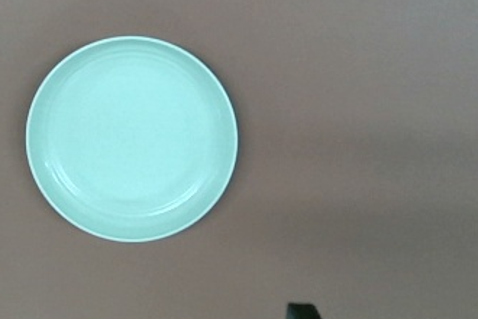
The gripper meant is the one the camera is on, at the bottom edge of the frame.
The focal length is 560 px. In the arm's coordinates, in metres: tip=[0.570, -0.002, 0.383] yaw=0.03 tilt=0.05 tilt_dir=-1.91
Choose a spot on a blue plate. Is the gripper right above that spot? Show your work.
Blue plate: at (132, 122)
Where the gripper would land: (154, 108)
Offset right in the picture ≈ -0.021 m
Offset up in the picture ≈ -0.013 m
Picture right, in the arm's axes = (cos(yaw), sin(yaw)) = (cos(0.03), sin(0.03)) = (1.000, 0.030)
Picture up, in the arm's axes = (-sin(yaw), cos(yaw)) = (-0.030, 1.000)
Move = offset right * picture right + offset up * picture up = -0.021 * (1.000, 0.030) + (-0.013) * (-0.030, 1.000) = (-0.021, -0.014) m
New position = tip + move = (0.570, -0.002) + (-0.021, -0.014) = (0.549, -0.016) m
Distance to move = sqrt((-0.021)^2 + (-0.014)^2) = 0.025 m
Lined up (within 0.02 m)? 0.025 >= 0.02, so no
